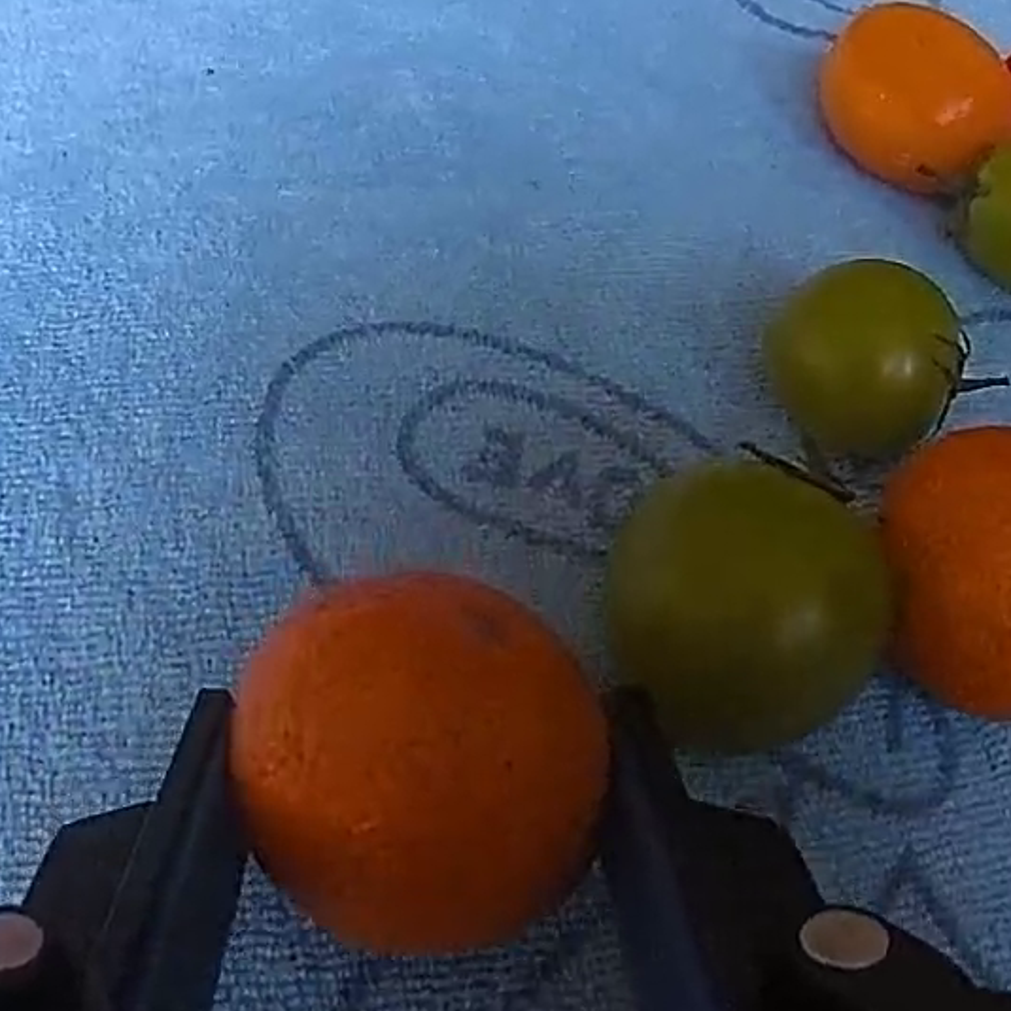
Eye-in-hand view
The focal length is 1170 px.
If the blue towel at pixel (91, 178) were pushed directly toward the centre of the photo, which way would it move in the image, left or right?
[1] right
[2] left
1
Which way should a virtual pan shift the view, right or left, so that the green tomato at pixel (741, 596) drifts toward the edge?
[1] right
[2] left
2
